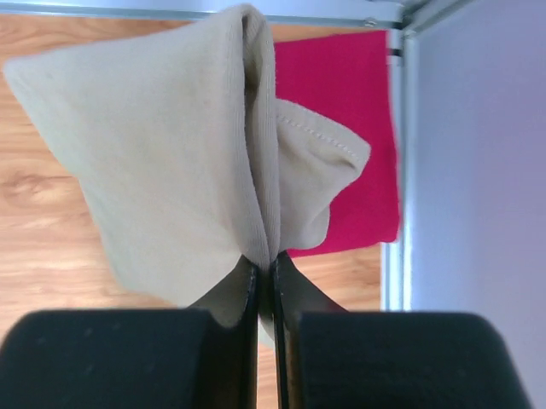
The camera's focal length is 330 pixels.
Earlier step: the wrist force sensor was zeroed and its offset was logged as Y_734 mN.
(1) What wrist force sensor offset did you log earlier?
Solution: The logged offset was Y_734 mN.
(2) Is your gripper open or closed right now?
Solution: It is closed, with its two dark fingers pinched together.
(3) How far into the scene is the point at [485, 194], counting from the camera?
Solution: approx. 11.7 in
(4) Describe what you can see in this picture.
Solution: Two dark gripper fingers pinch a piece of beige fabric above a folded crimson cloth, with metal framing along the top and right.
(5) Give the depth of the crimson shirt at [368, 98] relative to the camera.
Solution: approx. 13.3 in
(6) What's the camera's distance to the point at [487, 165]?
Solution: approx. 11.5 in
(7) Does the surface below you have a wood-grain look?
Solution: Yes, it has a light wood-grain look.
